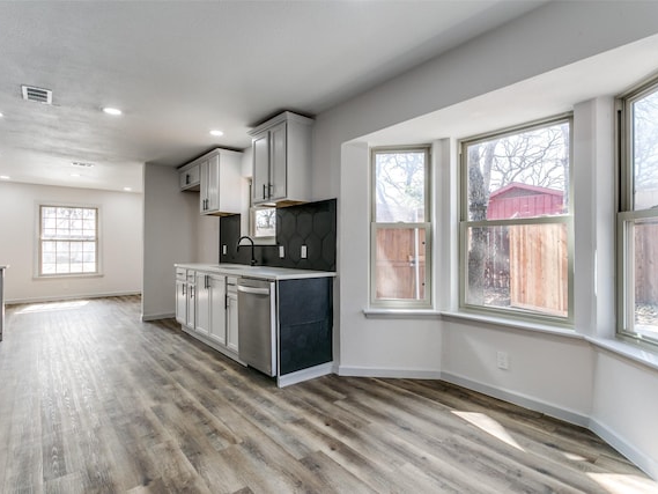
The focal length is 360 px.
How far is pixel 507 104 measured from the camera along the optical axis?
2403 millimetres

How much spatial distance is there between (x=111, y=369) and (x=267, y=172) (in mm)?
2421

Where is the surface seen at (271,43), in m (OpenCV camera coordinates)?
(-0.37, -1.31, 2.30)

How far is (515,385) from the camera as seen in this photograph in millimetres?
2648

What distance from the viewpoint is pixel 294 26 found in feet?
6.96

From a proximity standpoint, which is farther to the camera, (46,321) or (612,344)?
(46,321)

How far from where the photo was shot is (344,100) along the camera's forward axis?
10.5ft

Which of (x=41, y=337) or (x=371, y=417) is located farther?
(x=41, y=337)

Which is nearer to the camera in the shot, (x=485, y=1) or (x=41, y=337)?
(x=485, y=1)

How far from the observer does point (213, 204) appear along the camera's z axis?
15.8 ft

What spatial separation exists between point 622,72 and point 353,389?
270 cm

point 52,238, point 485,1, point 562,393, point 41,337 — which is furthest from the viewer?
point 52,238

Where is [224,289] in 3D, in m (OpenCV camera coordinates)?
(-1.09, 0.45, 3.71)

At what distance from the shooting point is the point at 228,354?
374 cm

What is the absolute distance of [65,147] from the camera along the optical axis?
4591 millimetres

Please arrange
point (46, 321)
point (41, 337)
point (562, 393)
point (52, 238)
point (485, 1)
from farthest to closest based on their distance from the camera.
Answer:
1. point (52, 238)
2. point (46, 321)
3. point (41, 337)
4. point (562, 393)
5. point (485, 1)

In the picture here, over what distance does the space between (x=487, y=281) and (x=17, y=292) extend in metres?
8.71

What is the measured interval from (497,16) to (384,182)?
154cm

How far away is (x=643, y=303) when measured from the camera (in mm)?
2150

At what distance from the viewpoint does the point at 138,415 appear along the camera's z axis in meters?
2.44

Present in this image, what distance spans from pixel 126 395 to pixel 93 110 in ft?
8.60

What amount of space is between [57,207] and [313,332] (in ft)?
24.3

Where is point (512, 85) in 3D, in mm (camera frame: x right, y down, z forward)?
(1071, -944, 2109)
